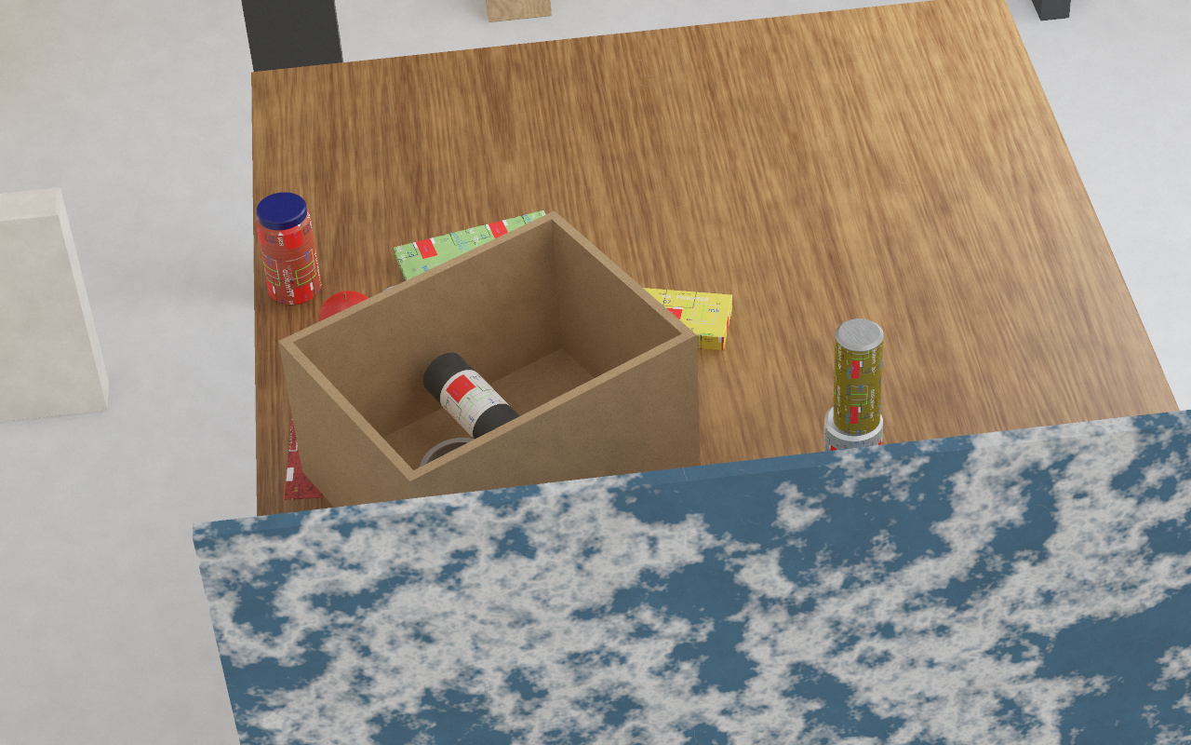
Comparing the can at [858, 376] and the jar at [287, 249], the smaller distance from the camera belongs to the can.
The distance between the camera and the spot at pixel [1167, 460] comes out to 2.50 meters.
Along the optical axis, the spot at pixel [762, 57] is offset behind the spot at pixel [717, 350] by 0.48 meters.
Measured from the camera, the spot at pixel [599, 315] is 3.06 meters away.
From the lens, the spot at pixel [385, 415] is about 3.08 meters away.
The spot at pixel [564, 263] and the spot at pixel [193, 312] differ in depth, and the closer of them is the spot at pixel [564, 263].
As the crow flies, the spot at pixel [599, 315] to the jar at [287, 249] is 0.46 meters.
